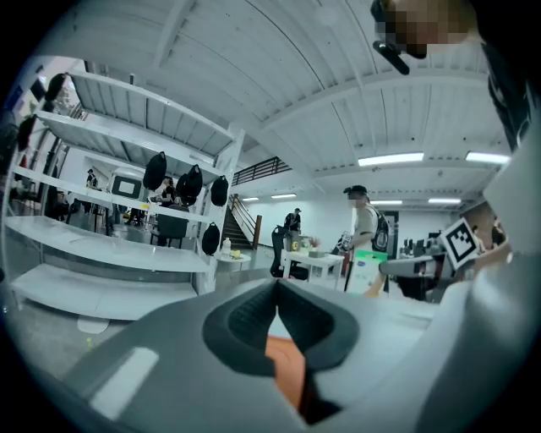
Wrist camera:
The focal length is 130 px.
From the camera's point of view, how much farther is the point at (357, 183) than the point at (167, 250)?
From the camera, the point at (357, 183) is more distant than the point at (167, 250) by 243 cm.
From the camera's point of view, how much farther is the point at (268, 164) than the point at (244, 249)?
From the camera, the point at (268, 164) is more distant than the point at (244, 249) by 101 cm.
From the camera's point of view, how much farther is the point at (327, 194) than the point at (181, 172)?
From the camera, the point at (327, 194) is more distant than the point at (181, 172) by 311 cm.
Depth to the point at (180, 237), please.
The depth of the point at (180, 237) is 148 cm.
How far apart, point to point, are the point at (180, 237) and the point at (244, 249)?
A straight line from the point at (180, 237) to the point at (244, 249) would be 260 cm long.
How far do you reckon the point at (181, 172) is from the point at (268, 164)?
The distance of the point at (181, 172) from the point at (268, 164) is about 426 cm.
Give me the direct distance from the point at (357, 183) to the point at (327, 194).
The vector from the point at (357, 183) to the point at (327, 194) has a length of 105 cm.
